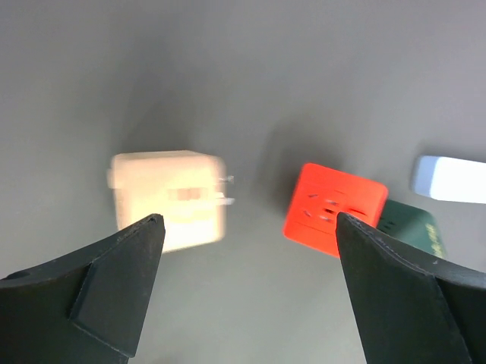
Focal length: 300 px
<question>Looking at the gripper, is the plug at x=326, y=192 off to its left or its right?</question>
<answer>Right</answer>
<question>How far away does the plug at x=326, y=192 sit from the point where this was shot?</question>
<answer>21.2 centimetres</answer>
